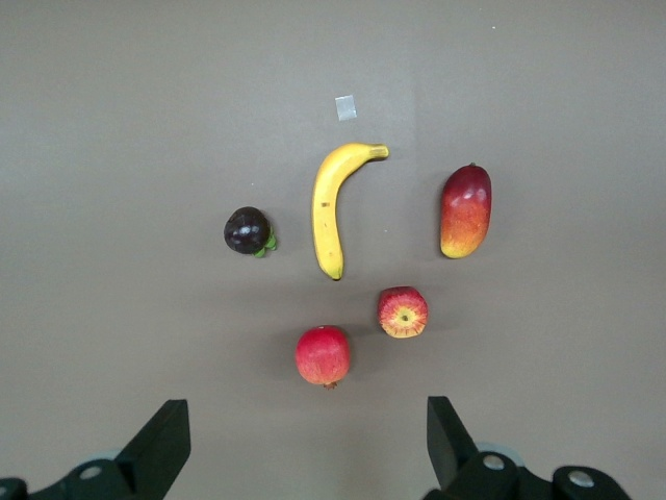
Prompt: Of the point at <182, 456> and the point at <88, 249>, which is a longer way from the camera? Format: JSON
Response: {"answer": "point at <88, 249>"}

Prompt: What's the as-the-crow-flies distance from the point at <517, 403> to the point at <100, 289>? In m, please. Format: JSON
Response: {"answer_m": 0.644}

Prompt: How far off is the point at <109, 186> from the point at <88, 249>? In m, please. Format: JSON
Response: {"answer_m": 0.097}

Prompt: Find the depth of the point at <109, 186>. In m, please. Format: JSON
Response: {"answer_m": 0.562}

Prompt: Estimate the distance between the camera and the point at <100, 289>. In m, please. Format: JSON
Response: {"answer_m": 0.589}

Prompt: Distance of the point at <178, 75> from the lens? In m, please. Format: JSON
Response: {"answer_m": 0.535}

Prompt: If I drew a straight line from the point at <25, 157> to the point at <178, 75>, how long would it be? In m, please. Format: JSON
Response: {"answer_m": 0.247}

